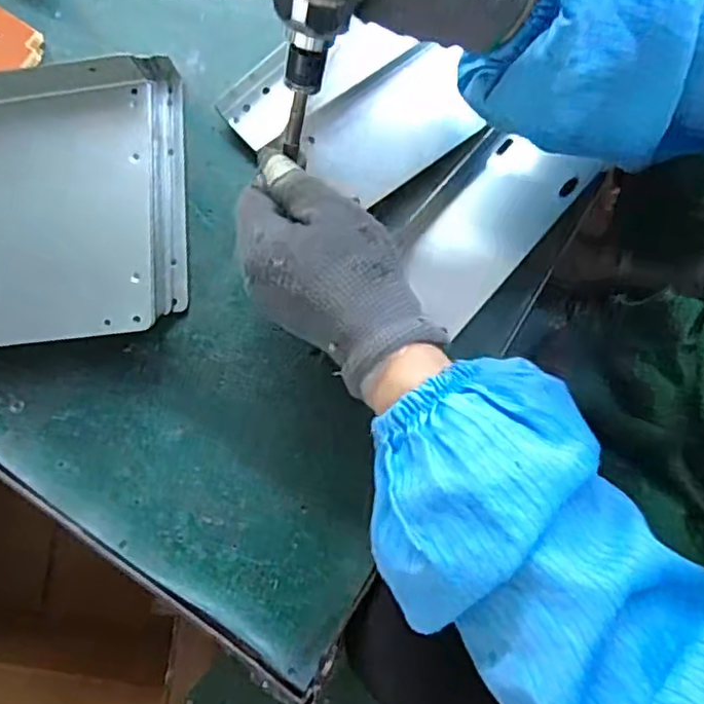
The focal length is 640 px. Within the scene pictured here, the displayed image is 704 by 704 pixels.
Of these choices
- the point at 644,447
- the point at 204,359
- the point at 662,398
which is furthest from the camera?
the point at 662,398

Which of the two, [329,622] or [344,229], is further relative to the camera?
[329,622]

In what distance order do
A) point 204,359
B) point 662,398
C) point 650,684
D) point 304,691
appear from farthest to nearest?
point 662,398 > point 204,359 > point 304,691 > point 650,684

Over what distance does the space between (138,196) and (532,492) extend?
27.5 cm

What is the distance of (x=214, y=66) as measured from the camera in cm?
41.3

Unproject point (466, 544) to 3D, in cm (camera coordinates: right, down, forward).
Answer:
(4.4, 7.4, 25.8)

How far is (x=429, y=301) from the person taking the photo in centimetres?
37.0

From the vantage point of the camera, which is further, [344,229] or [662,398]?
[662,398]

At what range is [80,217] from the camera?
382mm

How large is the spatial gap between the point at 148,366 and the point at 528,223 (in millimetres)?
244

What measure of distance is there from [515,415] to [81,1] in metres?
0.41

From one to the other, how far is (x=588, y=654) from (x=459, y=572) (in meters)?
0.05

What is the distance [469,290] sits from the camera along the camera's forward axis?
368mm

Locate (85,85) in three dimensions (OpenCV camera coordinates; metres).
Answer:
(-0.163, -0.163, 0.378)

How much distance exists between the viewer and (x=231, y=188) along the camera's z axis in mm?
402

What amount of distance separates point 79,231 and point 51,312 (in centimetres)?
5.2

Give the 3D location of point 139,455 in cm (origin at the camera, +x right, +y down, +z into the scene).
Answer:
(-12.7, 6.1, 38.5)

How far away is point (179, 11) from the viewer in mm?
425

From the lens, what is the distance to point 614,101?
278 millimetres

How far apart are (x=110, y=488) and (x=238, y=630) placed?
109 millimetres

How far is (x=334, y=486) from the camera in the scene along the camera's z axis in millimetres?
372

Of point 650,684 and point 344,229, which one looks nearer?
point 650,684

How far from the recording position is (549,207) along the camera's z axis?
0.37 meters
